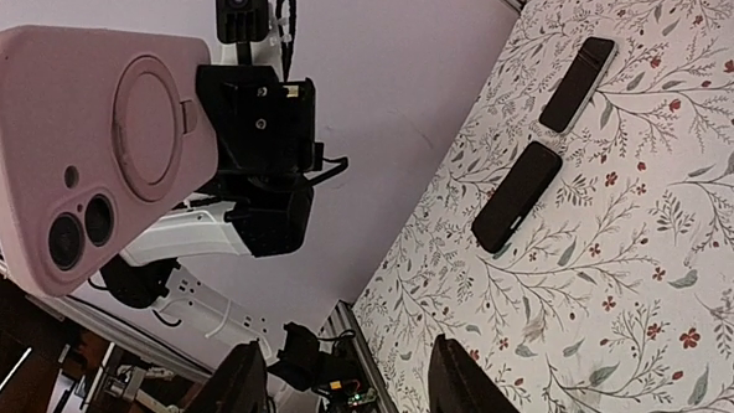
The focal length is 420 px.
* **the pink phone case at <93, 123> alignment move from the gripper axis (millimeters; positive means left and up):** (75, 45)
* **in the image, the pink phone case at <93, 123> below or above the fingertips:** above
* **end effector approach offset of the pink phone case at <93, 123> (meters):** 0.042
